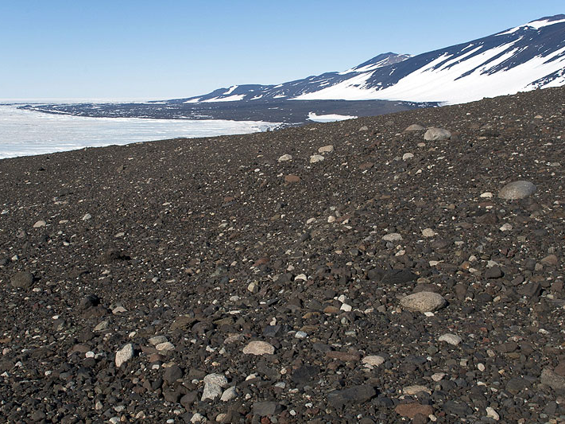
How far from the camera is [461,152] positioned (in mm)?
6624

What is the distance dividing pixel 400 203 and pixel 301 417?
3.26 metres

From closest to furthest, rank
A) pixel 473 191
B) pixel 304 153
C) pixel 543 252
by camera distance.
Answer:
pixel 543 252 < pixel 473 191 < pixel 304 153

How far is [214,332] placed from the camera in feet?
11.3

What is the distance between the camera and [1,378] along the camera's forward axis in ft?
9.90

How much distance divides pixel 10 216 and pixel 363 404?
19.8ft

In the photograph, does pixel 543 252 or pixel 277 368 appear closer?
pixel 277 368

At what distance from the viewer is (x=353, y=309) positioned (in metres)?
3.60

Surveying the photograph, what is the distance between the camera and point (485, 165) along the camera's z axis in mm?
6020

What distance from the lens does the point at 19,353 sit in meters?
3.33

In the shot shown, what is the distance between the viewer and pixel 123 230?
5.96 meters

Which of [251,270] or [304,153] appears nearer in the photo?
[251,270]

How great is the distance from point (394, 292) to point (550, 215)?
185 centimetres

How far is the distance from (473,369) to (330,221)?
2581mm

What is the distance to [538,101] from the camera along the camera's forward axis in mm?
8905

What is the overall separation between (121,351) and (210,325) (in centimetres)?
61

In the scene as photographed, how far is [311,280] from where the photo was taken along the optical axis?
13.3 ft

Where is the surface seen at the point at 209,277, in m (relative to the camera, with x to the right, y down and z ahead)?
(-0.63, 0.57, 4.43)

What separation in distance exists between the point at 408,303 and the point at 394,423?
3.97 ft

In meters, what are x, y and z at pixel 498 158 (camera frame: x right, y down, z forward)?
(2.57, -0.63, 6.17)

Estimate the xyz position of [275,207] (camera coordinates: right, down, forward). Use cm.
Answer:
(-9, -6, 608)

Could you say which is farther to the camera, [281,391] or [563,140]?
[563,140]

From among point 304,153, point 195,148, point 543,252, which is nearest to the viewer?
point 543,252
